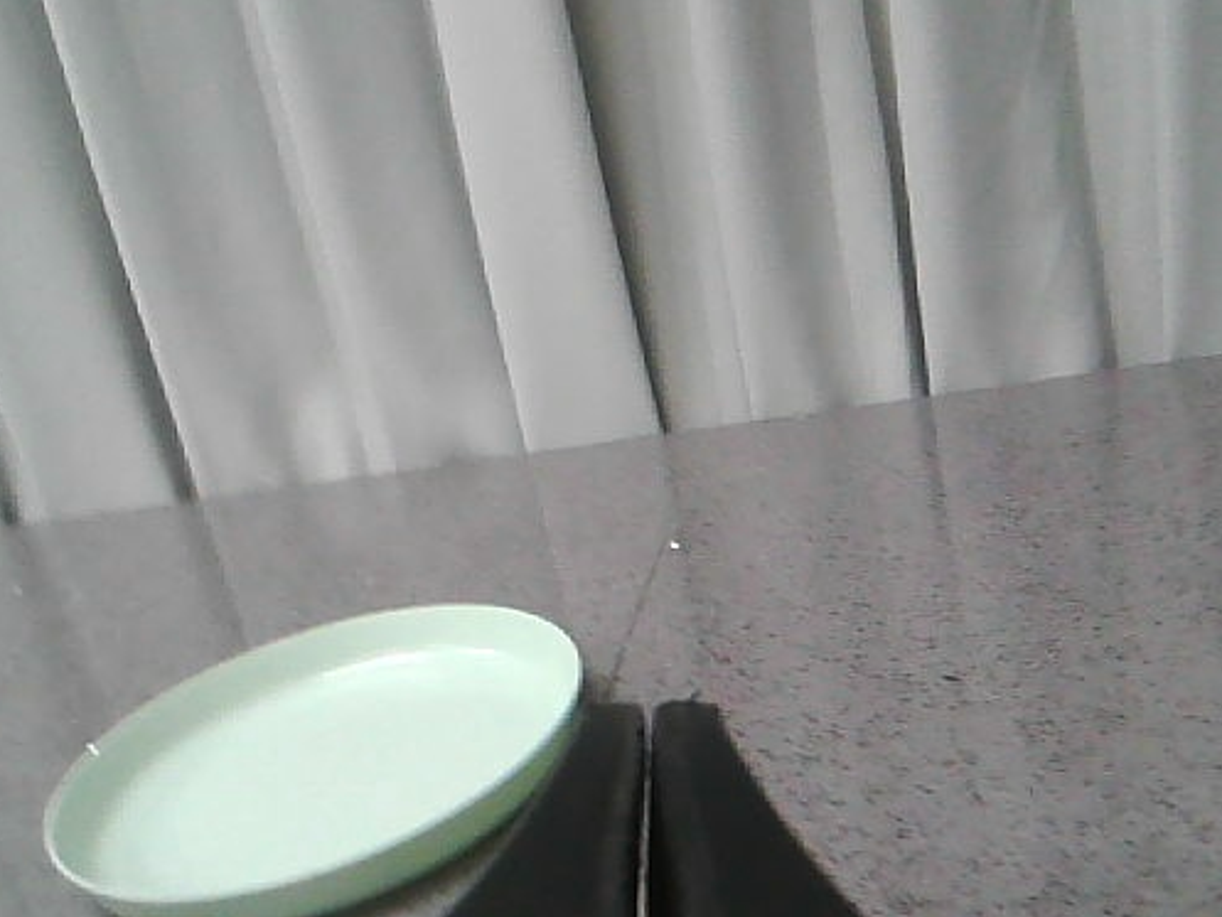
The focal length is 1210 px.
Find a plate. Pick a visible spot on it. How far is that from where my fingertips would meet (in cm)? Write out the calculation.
Where the fingertips would meet: at (650, 786), depth ≈ 12.0 cm
Plate: at (320, 763), depth ≈ 44.6 cm
Forward = object depth − fingertip depth = 44.6 − 12.0 = 32.6 cm
Right of the fingertips ≈ -12.0 cm
Down from the fingertips ≈ 7.3 cm
Total distance = √(forward² + right² + down²) = √(32.6² + (-12.0)² + 7.3²) = 35.5 cm
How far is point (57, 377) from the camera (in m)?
0.812
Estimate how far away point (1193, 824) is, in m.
0.319
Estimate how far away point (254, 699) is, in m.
0.506
